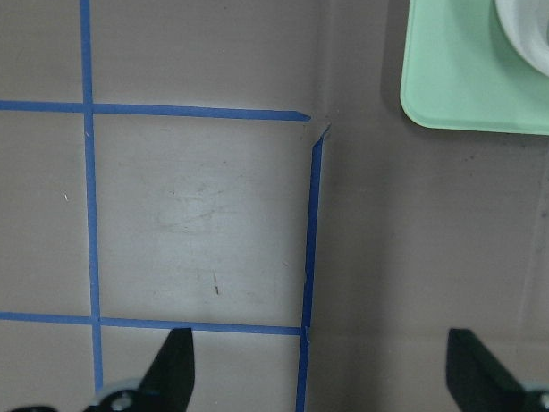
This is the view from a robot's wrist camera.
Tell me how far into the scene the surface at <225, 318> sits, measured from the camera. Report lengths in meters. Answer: 0.467 meters
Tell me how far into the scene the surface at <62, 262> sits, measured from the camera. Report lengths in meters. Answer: 0.462 meters
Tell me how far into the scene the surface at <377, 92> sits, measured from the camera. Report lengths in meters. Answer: 0.421 meters
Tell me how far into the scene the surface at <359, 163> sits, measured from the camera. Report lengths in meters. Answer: 0.434 meters
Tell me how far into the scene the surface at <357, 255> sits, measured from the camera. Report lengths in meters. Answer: 0.450 meters
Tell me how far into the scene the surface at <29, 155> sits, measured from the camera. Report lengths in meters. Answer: 0.443 meters
